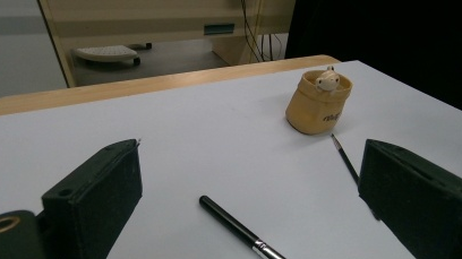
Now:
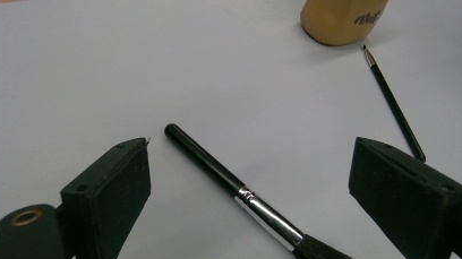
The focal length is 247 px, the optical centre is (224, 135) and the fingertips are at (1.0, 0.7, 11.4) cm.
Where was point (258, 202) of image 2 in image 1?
[269, 249]
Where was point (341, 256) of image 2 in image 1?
out of view
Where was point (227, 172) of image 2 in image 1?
[246, 229]
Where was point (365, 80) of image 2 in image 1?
[334, 160]
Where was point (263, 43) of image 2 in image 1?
[260, 133]
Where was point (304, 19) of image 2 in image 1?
[288, 115]
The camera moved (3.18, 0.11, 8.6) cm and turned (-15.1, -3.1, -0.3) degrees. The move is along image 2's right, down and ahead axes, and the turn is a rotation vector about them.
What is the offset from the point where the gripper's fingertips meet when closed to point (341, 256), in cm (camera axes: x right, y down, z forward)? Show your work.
In image 1: out of view, so can't triangulate
Estimated depth ≈ 13.3 cm
Right of the camera = (x - centre x) · depth / focal length = (341 - 224) · 13.3 / 247 = 6.3 cm
Down from the camera = (y - centre y) · depth / focal length = (256 - 135) · 13.3 / 247 = 6.5 cm
Offset = (right, down, depth) - fingertips = (6.3, 6.5, 13.3) - (1.0, 0.7, 11.4) = (5.3, 5.8, 1.9) cm
Between the fingers? no
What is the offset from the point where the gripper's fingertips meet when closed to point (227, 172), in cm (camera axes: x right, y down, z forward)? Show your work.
In image 1: (246, 229)
Lens distortion: small
With the camera's turn undone = (246, 229) rotated by (15.1, 3.1, 0.3) degrees = (258, 160)
Disparity in x = 258 - 227 = 31 px
Pixels from centre = 258 - 224 = 34 px
Depth = (focal length · move right - pixels from centre · move ahead) / disparity = (247 · 3.18 - 34 · 8.6) / 31 = (785.46 - 292.4) / 31 = 493.06 / 31 = 15.9 cm
Right of the camera = (x - centre x) · depth / focal length = (227 - 224) · 15.9 / 247 = 0.2 cm
Down from the camera = (y - centre y) · depth / focal length = (172 - 135) · 15.9 / 247 = 2.4 cm
Offset = (right, down, depth) - fingertips = (0.2, 2.4, 15.9) - (1.0, 0.7, 11.4) = (-0.8, 1.7, 4.5) cm
Between the fingers? no
